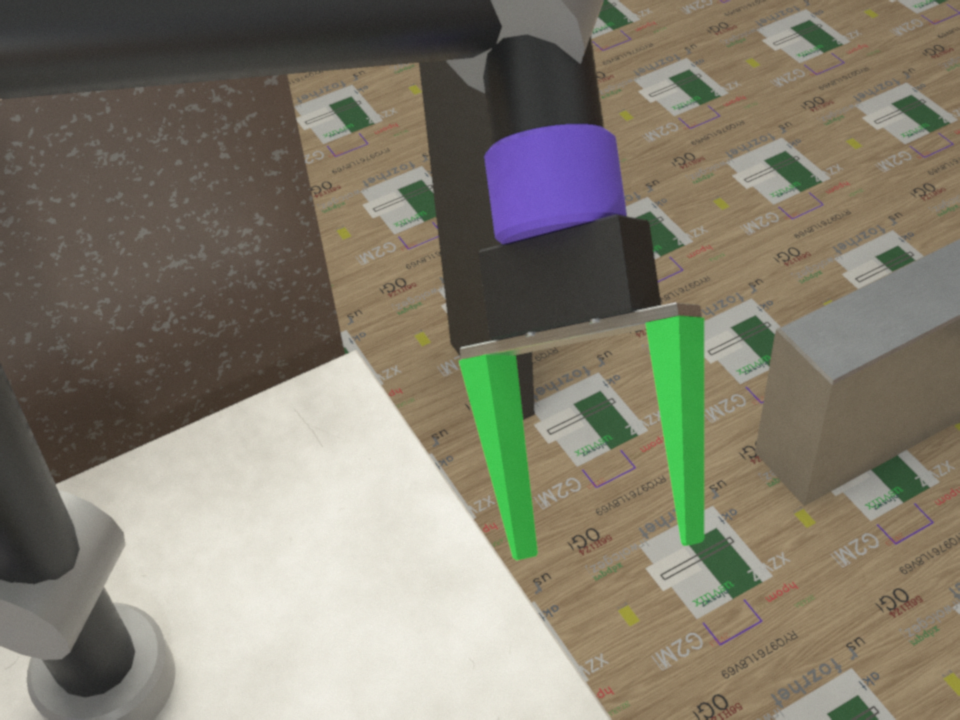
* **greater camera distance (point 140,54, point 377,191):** point 377,191
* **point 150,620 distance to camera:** 2.7 feet
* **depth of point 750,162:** 8.2 feet
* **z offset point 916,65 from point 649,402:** 1.8 feet
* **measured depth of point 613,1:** 9.5 feet
